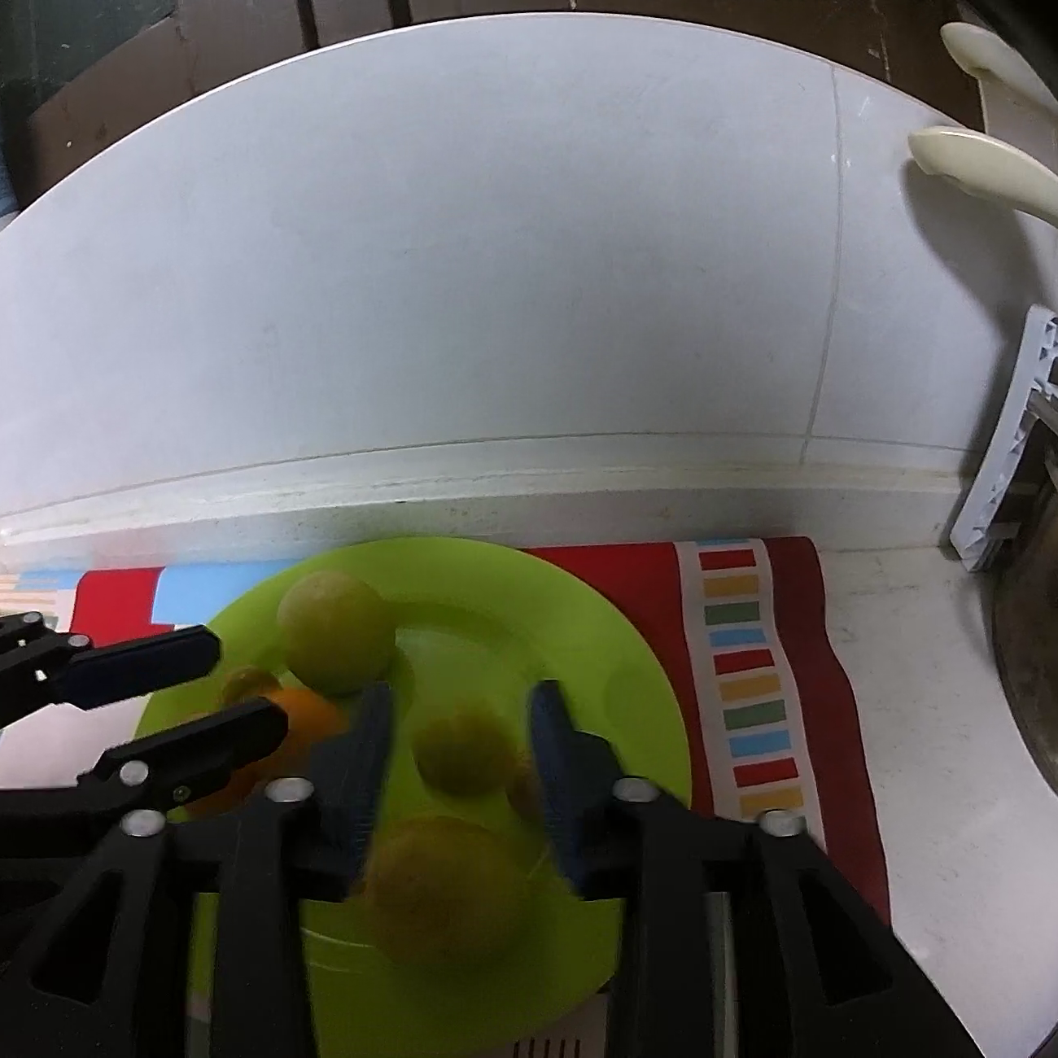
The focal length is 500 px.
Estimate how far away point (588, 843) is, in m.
0.066
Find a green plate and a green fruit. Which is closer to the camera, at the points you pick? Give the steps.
Green plate: pixel (491, 618), depth ≈ 20.9 cm
Green fruit: pixel (338, 630), depth ≈ 18.2 cm
Compare the depths: 18.2 < 20.9
Closer: green fruit
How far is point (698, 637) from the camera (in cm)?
19.5
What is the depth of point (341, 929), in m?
0.130
